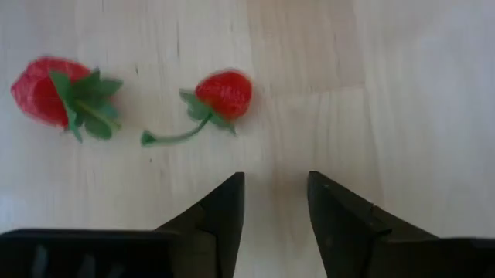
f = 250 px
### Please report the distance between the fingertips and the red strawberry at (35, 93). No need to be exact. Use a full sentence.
The red strawberry at (35, 93) is located 106 mm from the end effector's fingertips.

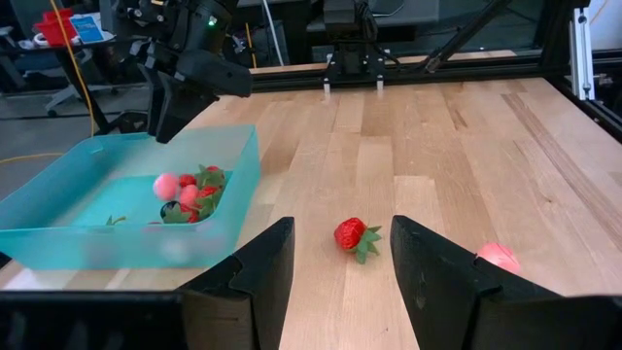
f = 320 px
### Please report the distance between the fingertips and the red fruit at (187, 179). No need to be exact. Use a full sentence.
The red fruit at (187, 179) is located 346 mm from the end effector's fingertips.

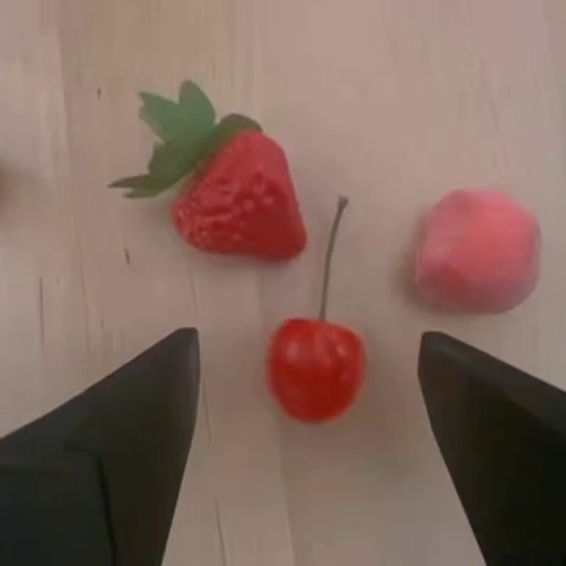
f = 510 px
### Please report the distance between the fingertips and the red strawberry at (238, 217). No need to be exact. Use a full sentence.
The red strawberry at (238, 217) is located 37 mm from the end effector's fingertips.

